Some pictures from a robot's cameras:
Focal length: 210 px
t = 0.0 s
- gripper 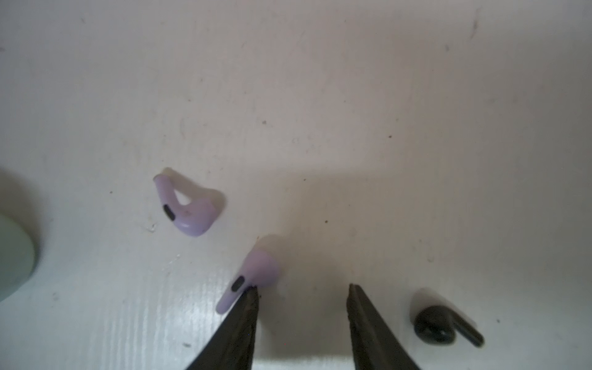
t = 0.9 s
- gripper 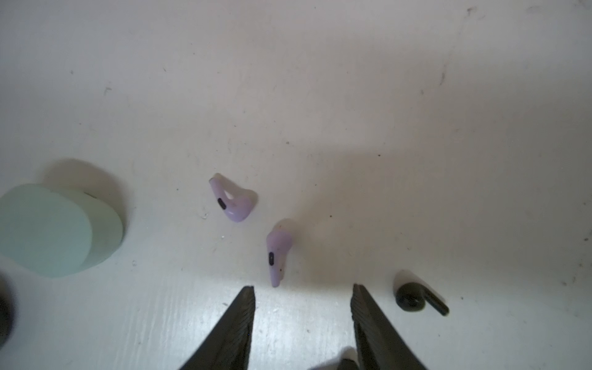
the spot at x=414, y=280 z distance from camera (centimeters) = 13.2
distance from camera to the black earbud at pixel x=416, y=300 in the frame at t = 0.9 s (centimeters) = 12.2
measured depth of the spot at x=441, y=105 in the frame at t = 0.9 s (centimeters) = 14.2
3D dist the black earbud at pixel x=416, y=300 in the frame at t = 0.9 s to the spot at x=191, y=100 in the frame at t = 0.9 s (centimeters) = 18.7
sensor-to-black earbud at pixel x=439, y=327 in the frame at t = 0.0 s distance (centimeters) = 9.2
